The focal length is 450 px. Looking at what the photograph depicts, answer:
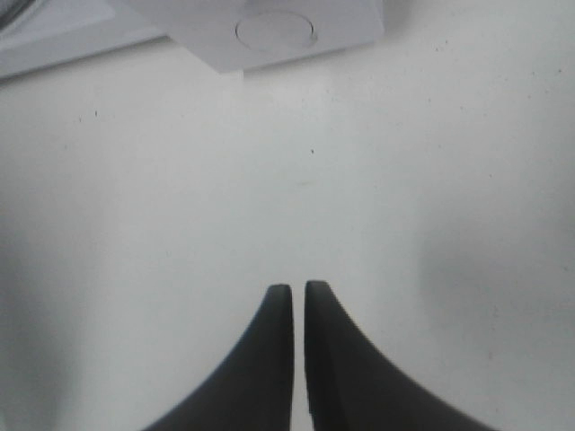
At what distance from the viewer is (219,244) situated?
23.8cm

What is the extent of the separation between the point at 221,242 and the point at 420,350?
110 mm

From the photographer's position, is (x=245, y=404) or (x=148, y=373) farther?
(x=148, y=373)

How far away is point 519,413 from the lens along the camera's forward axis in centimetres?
18.2

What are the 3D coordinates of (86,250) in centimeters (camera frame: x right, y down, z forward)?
(-12.0, 3.1, 26.9)

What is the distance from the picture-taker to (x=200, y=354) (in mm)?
231

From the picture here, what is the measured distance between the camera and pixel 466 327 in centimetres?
19.3

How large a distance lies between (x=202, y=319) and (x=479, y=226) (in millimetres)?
142

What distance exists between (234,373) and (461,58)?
189mm

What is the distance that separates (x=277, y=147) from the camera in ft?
0.776

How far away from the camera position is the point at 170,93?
26.5 cm

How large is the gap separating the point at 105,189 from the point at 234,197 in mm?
86

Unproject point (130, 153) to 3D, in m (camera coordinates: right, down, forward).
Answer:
(-0.093, -0.026, 0.267)

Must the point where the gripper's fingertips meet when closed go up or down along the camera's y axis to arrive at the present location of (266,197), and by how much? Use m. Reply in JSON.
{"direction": "up", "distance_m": 0.032}

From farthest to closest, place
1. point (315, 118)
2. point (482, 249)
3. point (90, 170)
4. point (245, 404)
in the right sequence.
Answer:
point (90, 170)
point (315, 118)
point (482, 249)
point (245, 404)

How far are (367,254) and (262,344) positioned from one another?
133 millimetres

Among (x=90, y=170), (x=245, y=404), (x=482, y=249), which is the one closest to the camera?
(x=245, y=404)

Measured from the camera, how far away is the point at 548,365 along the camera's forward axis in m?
0.181

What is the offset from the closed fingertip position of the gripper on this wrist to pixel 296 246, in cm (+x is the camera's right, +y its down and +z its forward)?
(0.4, -0.7, 10.3)

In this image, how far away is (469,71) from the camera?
0.690 feet

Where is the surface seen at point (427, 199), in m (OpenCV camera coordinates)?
(0.064, 0.001, 0.207)

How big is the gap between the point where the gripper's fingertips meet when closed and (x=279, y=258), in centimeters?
10.5

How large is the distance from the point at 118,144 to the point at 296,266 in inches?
5.29

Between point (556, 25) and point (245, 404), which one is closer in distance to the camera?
point (245, 404)

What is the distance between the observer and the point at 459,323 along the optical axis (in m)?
0.194

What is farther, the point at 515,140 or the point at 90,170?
the point at 90,170

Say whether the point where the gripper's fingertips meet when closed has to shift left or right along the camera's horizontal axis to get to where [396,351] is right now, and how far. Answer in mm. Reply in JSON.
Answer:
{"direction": "right", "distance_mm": 48}
